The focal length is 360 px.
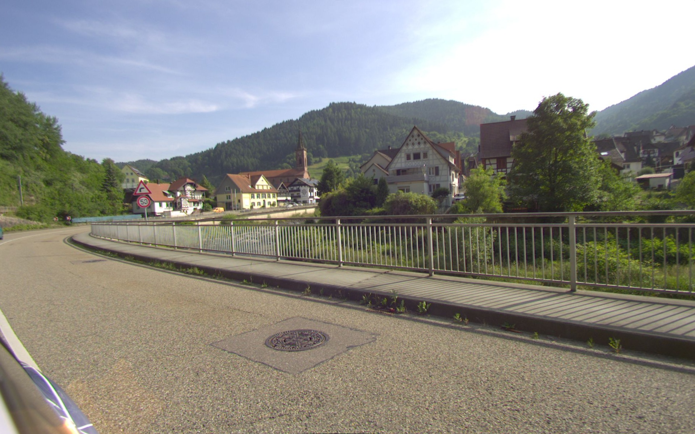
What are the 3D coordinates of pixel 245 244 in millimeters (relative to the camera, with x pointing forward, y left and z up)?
(11114, 2981, -868)

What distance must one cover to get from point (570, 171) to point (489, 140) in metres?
27.5

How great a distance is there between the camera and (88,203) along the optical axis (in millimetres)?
78254

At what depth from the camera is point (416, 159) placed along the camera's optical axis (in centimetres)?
5802

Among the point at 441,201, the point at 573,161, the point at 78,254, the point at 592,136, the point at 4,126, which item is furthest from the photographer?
the point at 4,126

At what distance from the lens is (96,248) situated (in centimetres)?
1852

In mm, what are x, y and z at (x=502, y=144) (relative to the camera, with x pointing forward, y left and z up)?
(55179, -24534, 10635)

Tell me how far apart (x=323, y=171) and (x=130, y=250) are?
193ft

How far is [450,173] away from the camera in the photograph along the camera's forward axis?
5907 centimetres

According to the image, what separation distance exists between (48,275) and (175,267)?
3.07m

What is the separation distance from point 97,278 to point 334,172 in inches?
2471

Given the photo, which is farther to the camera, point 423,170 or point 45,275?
point 423,170

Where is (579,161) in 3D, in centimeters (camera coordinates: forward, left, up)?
(3333, -2190, 490)

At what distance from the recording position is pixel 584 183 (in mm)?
31086

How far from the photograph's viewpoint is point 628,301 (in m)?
20.1

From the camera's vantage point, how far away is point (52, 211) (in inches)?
2410

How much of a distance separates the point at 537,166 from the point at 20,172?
3926 inches

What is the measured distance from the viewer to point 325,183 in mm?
69473

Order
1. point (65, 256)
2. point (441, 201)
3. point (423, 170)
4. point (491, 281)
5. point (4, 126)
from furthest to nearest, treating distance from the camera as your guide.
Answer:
point (4, 126)
point (423, 170)
point (441, 201)
point (491, 281)
point (65, 256)

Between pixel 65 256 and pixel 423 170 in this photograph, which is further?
pixel 423 170

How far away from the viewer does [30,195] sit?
77.9 meters

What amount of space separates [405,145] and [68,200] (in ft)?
206

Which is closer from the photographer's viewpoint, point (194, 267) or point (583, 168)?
point (194, 267)
